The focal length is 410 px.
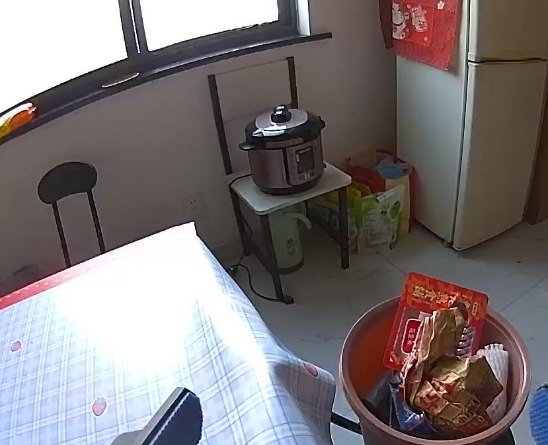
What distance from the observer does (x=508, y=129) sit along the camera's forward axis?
141.3cm

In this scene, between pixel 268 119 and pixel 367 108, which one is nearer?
pixel 268 119

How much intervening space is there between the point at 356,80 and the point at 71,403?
1672 millimetres

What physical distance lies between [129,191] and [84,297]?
0.952 metres

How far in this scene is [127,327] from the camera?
594 mm

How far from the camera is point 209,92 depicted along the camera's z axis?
1.536m

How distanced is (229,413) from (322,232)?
1535mm

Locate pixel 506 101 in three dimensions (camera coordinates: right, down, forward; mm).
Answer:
(864, -497, 1339)

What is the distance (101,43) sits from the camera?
1.396 m

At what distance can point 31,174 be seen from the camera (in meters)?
1.332

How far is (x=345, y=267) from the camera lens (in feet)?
5.630

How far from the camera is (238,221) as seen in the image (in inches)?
72.00

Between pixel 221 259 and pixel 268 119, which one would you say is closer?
pixel 268 119

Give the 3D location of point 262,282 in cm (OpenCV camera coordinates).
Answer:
(-5.3, 25.2, 173.9)

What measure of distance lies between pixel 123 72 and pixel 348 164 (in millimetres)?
1115

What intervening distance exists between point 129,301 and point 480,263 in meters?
1.467

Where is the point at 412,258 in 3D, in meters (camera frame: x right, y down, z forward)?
(0.598, 0.154, 1.693)

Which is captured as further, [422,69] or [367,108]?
[367,108]

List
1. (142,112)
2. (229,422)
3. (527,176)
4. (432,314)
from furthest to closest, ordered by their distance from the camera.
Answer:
(527,176), (142,112), (432,314), (229,422)

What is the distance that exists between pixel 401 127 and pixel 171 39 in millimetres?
1075

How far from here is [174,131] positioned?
154.4 cm

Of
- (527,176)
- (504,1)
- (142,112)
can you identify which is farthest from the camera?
(527,176)

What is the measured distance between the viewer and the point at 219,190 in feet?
5.741
